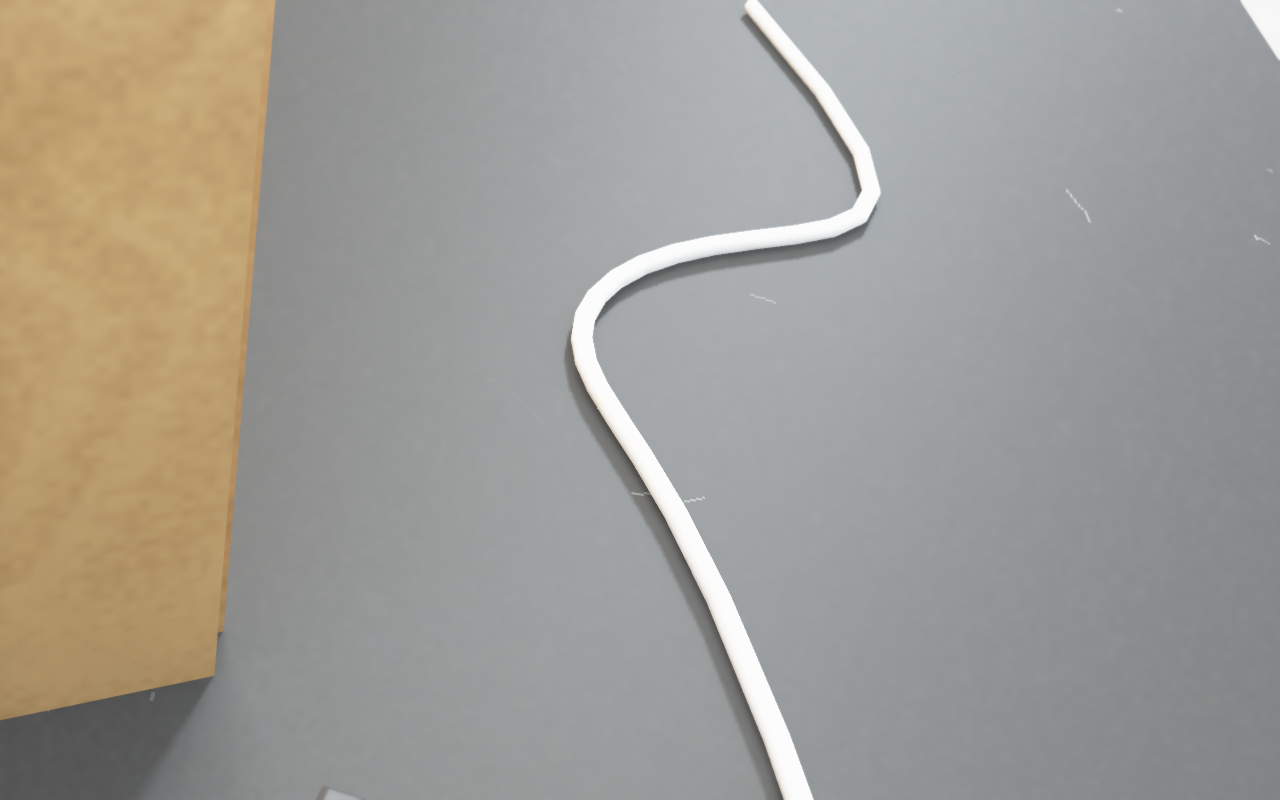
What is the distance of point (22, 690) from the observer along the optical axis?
22.7 cm

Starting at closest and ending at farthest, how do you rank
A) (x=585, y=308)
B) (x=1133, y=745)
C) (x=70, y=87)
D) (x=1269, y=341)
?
(x=70, y=87)
(x=1133, y=745)
(x=585, y=308)
(x=1269, y=341)

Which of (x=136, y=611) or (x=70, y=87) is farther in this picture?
(x=136, y=611)

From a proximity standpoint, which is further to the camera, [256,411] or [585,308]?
[585,308]

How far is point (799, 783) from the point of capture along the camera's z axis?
0.798ft

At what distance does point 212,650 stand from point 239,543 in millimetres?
28

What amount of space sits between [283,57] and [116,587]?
7.39 inches

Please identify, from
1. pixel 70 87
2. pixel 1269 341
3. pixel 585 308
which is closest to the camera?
pixel 70 87

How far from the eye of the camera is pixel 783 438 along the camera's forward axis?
0.311m

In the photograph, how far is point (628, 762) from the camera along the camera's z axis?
0.804ft

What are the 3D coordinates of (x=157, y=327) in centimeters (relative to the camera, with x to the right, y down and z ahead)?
(-5.6, -0.8, 20.0)

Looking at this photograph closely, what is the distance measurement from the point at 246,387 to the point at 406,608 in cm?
5.6

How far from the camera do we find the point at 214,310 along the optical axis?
0.202 meters

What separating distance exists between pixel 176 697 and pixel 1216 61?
0.362 m

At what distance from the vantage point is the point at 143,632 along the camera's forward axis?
23.1 cm

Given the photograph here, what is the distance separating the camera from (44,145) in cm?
17.9

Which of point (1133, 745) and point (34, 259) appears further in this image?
point (1133, 745)

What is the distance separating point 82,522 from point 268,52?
64mm

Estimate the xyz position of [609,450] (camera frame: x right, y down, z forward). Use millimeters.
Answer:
(-5, 9, 299)

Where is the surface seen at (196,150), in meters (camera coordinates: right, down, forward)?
(-0.048, -0.027, 0.188)

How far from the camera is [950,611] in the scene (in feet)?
0.931

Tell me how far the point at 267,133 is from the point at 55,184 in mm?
177

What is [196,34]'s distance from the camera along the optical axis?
0.179m
